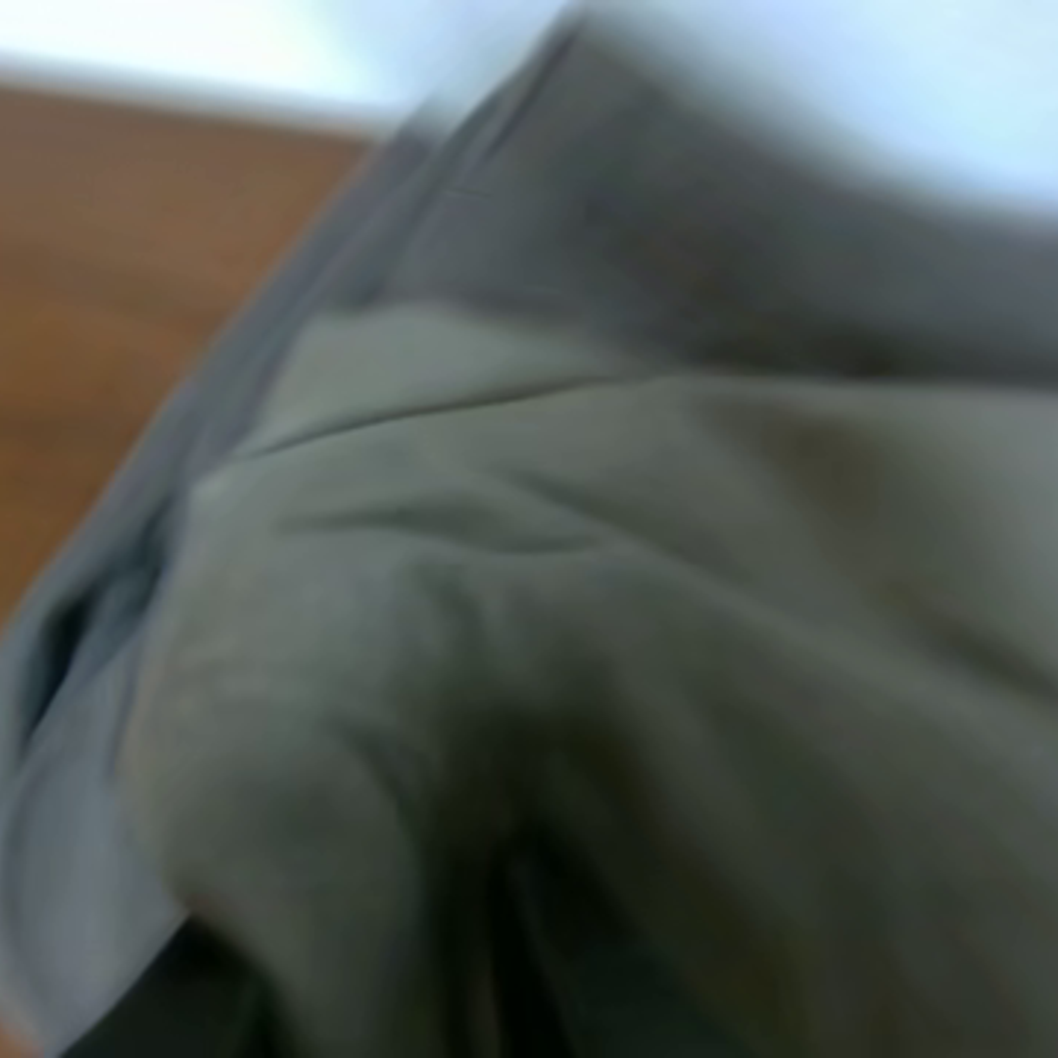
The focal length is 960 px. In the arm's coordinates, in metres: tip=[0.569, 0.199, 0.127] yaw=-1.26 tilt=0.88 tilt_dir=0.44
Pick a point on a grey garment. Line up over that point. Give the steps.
Grey garment: pixel (868, 265)
Spot straight below the gripper: (480, 913)
Gap right in the picture ≈ 0.102 m
Gap up in the picture ≈ 0.150 m
Picture right, in the arm's axes = (cos(yaw), sin(yaw)) = (cos(-1.26), sin(-1.26)) = (0.306, -0.952)
Picture up, in the arm's axes = (-sin(yaw), cos(yaw)) = (0.952, 0.306)
Move = gap right × picture right + gap up × picture up = 0.102 × (0.306, -0.952) + 0.150 × (0.952, 0.306) = (0.174, -0.051) m
Goal = tip + move = (0.569, 0.199) + (0.174, -0.051) = (0.743, 0.148) m
Distance to move = √(0.174² + (-0.051)²) = 0.181 m
Lined up before moving (within 0.02 m)? 0.181 ≥ 0.02, so no
